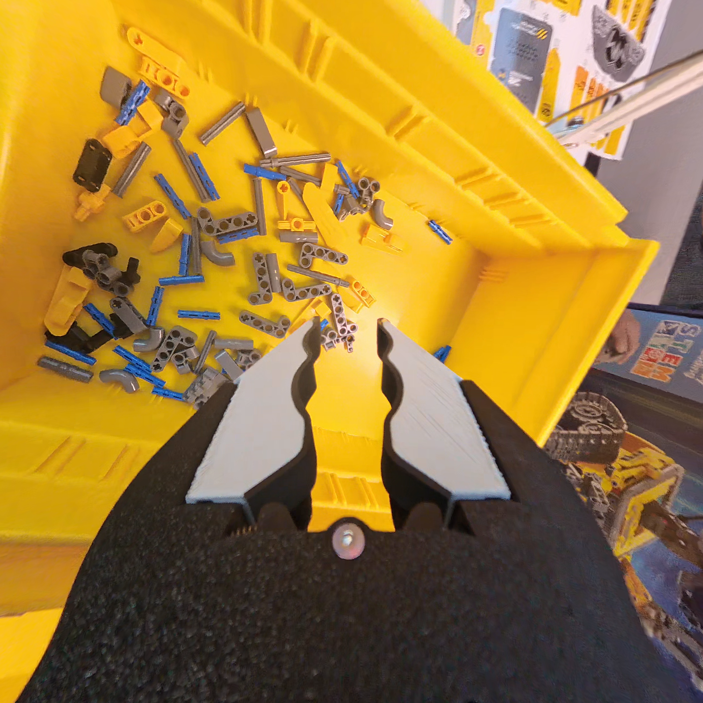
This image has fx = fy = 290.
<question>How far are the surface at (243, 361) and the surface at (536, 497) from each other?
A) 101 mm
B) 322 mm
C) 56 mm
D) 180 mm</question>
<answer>D)</answer>
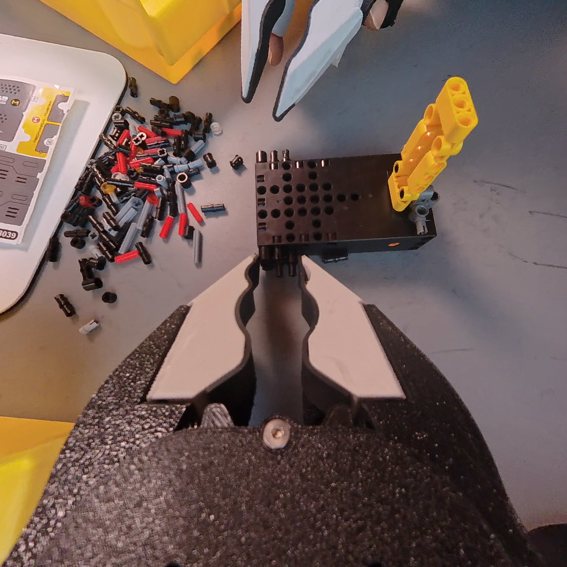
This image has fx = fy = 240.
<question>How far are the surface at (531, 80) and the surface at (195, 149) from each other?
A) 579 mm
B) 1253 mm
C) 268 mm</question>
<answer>C)</answer>
